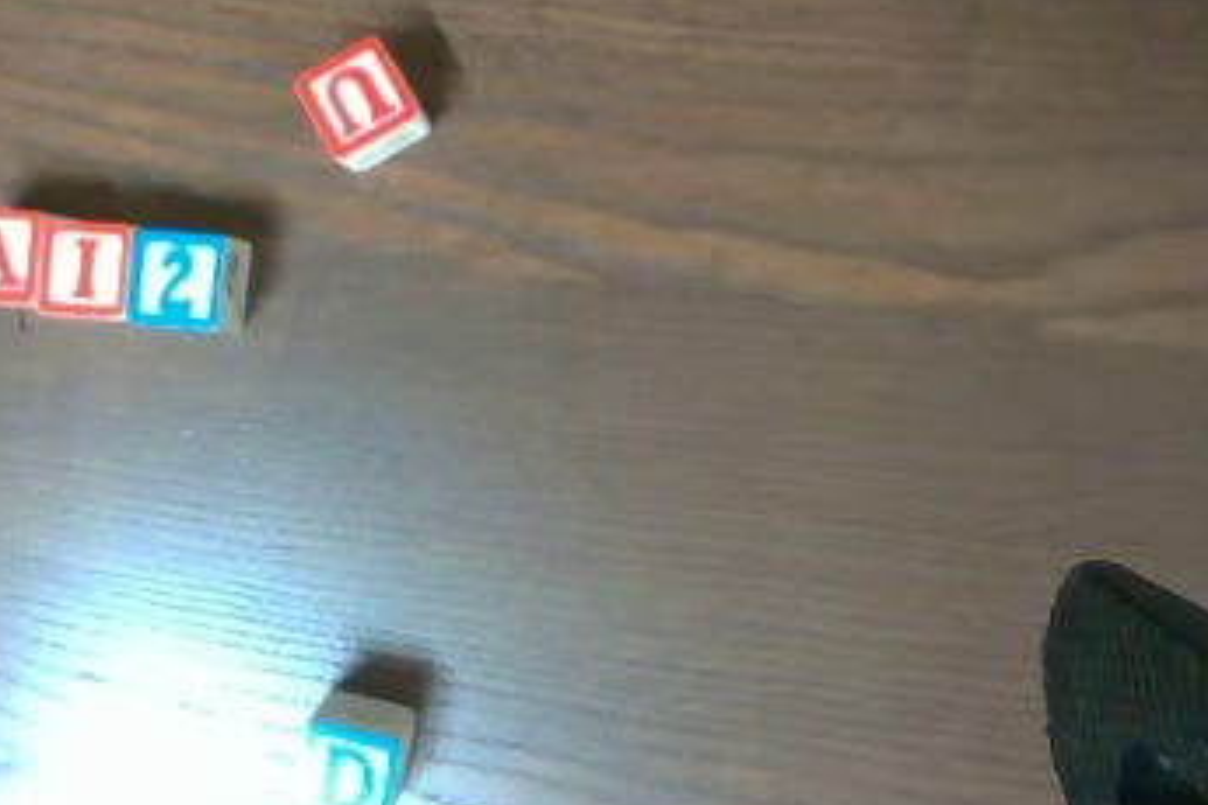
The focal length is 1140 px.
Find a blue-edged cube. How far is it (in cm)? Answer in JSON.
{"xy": [187, 278], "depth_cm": 35.5}
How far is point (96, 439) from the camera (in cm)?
38.6
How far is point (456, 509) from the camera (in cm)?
37.2
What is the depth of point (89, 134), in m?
0.394
